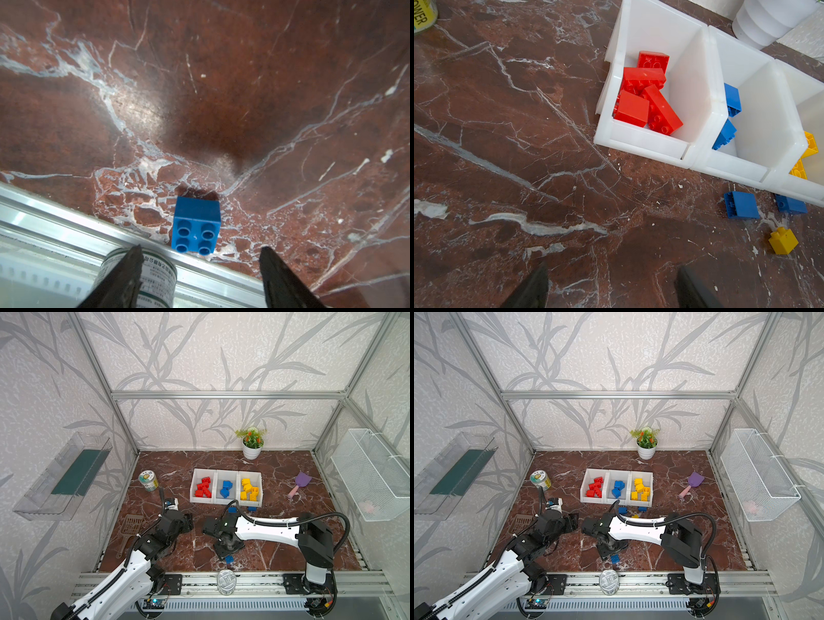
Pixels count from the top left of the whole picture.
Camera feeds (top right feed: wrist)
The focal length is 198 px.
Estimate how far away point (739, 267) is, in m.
0.246
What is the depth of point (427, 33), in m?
0.223
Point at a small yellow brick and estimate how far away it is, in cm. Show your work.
Pixel: (783, 240)
Edges: (772, 247), (793, 234)
Size in the image = √((793 − 772)² + (247 − 234)²) = 25 px
Physical size ≈ 3.4 cm
Distance = focal length × physical size / size in the image = 198 × 3.4 / 25 = 26.9 cm
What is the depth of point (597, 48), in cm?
30.0
